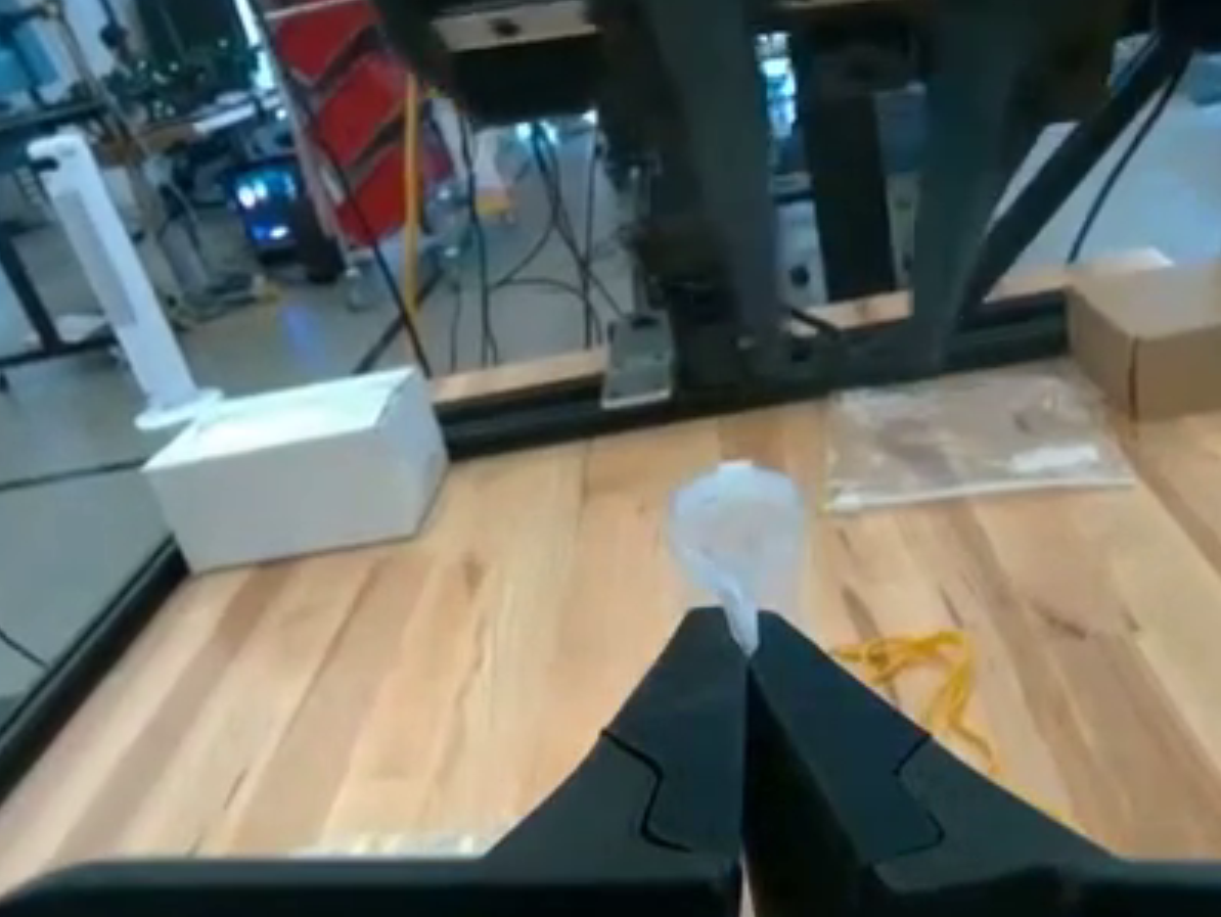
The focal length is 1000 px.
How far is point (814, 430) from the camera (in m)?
0.642
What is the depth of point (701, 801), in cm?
6.4
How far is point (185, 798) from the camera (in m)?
0.454
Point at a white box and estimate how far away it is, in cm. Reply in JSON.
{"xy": [299, 473], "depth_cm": 61.2}
